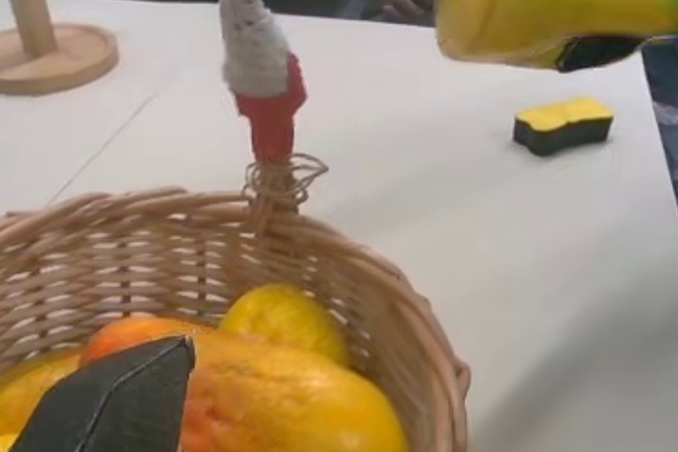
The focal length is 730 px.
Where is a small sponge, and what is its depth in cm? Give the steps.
Location: (561, 125)
Opposite edges: (513, 138), (611, 113)
Span in pixels = √((611 - 513)² + (138 - 113)²) = 101 px
Actual span ≈ 7.6 cm
Depth = focal length × actual span / span in pixels = 730 × 7.6 / 101 = 54.9 cm
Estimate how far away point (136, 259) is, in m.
0.302
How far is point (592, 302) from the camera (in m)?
0.400
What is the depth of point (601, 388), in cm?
35.0
